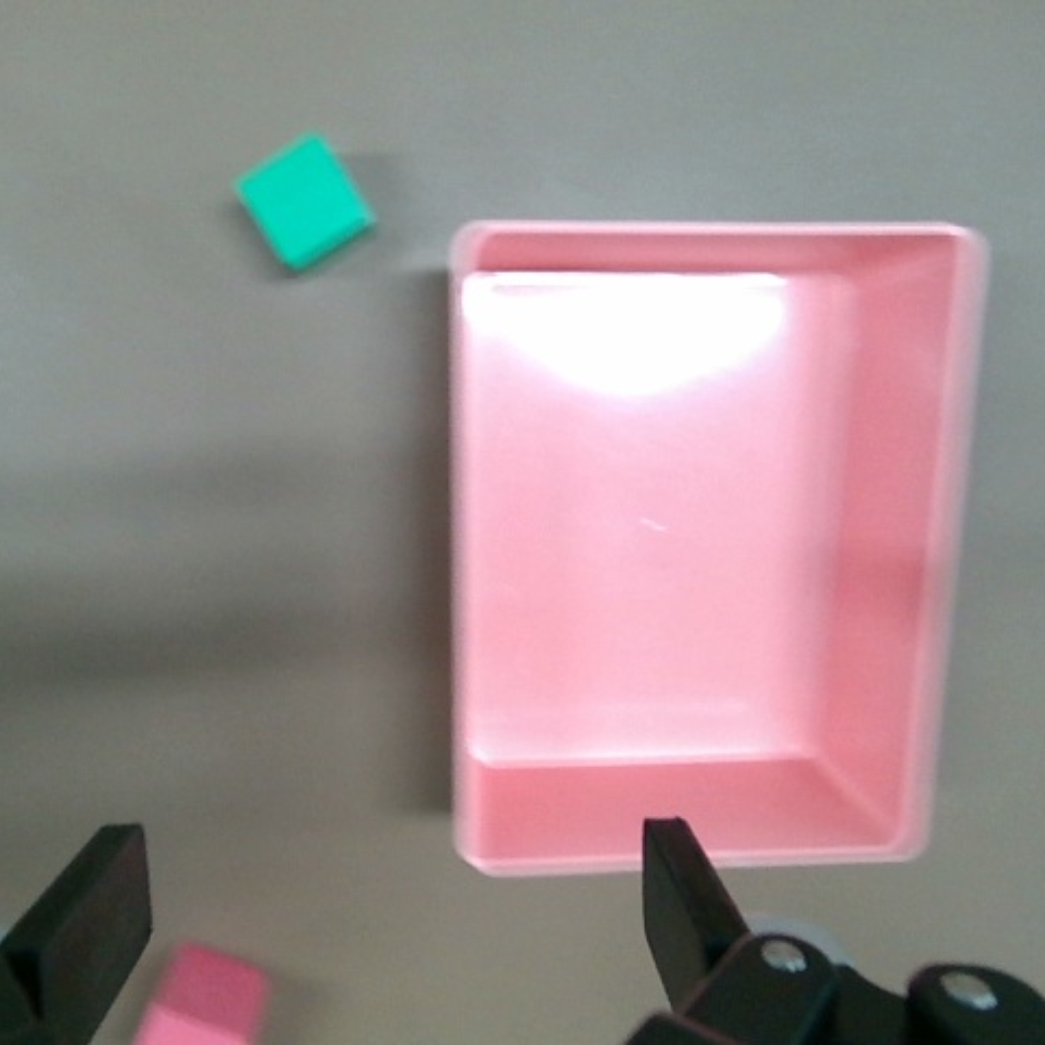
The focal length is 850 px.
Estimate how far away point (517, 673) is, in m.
0.523
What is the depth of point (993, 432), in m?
0.506
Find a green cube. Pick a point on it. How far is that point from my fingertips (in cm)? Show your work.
Where the fingertips would meet: pixel (396, 832), depth ≈ 16.4 cm
Green cube: pixel (299, 194), depth ≈ 41.7 cm
Ahead = object depth - fingertip depth = 41.7 - 16.4 = 25.3 cm
Right of the fingertips ≈ -6.5 cm
Down from the fingertips ≈ -22.4 cm
Total distance = √(ahead² + right² + down²) = √(25.3² + (-6.5)² + (-22.4)²) = 34.4 cm
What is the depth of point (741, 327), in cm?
48.9
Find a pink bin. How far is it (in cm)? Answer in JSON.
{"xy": [710, 436], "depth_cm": 50.0}
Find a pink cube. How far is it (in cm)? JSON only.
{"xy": [212, 996], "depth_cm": 52.3}
